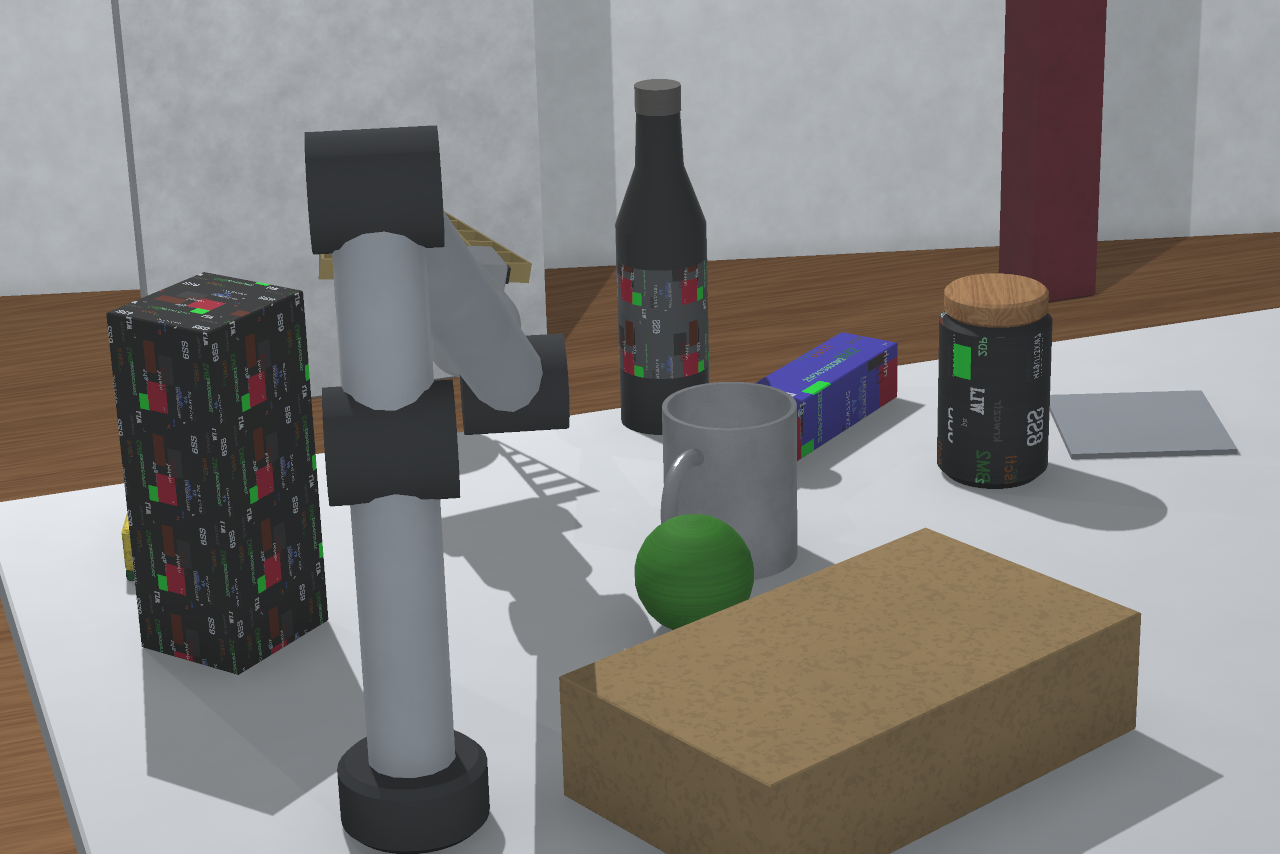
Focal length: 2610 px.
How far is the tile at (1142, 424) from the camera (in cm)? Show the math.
Real span ~ 10.8 cm
Opposite edges: (1057, 427), (1220, 422)
Span in pixels = sqrt((1220 - 1057)**2 + (427 - 422)**2) = 163 px
Depth = focal length * real span / span in pixels = 2610 * 10.8 / 163 = 172.9 cm
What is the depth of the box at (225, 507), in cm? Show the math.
Real span ~ 21.9 cm
Opposite edges: (201, 273), (243, 671)
Span in pixels = sqrt((243 - 201)**2 + (671 - 273)**2) = 400 px
Depth = focal length * real span / span in pixels = 2610 * 21.9 / 400 = 142.9 cm
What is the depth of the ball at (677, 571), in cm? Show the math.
Real span ~ 6.5 cm
Opposite edges: (636, 588), (745, 544)
Span in pixels = sqrt((745 - 636)**2 + (588 - 544)**2) = 118 px
Depth = focal length * real span / span in pixels = 2610 * 6.5 / 118 = 143.8 cm
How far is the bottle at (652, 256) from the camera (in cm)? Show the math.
Real span ~ 5.9 cm
Opposite edges: (616, 257), (706, 255)
Span in pixels = sqrt((706 - 616)**2 + (257 - 255)**2) = 90 px
Depth = focal length * real span / span in pixels = 2610 * 5.9 / 90 = 171.1 cm
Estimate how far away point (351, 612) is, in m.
1.495
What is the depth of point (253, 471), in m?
1.404
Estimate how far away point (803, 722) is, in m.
1.216
